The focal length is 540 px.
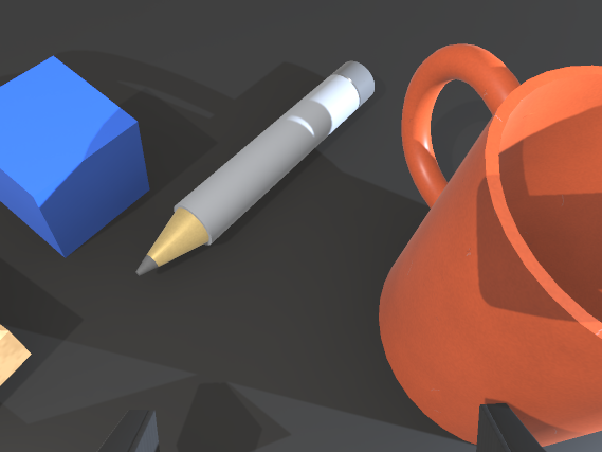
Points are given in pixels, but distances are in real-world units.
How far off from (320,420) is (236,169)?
85 mm

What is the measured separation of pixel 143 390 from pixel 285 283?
0.056 meters

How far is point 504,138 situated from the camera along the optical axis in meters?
0.145

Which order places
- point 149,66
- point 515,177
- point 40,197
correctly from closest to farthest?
1. point 40,197
2. point 515,177
3. point 149,66

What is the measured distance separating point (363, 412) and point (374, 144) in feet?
0.347

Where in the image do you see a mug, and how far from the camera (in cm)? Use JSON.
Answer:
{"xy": [485, 278], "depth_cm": 11.5}

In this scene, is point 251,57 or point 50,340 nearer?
point 50,340

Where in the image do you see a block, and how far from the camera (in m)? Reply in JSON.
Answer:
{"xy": [57, 154], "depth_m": 0.154}

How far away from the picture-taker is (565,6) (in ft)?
0.940

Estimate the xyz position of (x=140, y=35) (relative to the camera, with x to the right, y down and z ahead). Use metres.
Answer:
(-0.068, -0.081, 0.232)

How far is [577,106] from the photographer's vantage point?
0.469 feet

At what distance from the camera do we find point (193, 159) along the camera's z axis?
204 millimetres

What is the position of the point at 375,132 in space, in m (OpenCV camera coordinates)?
(0.031, -0.038, 0.224)

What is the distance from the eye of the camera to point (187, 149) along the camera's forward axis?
20.6cm

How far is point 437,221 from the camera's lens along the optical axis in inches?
5.45

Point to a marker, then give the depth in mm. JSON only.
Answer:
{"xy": [260, 165], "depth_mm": 187}

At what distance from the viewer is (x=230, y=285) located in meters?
0.181

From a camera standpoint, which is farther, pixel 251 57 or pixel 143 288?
pixel 251 57

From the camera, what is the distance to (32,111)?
0.159 meters

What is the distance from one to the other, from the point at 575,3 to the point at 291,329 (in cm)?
24.1
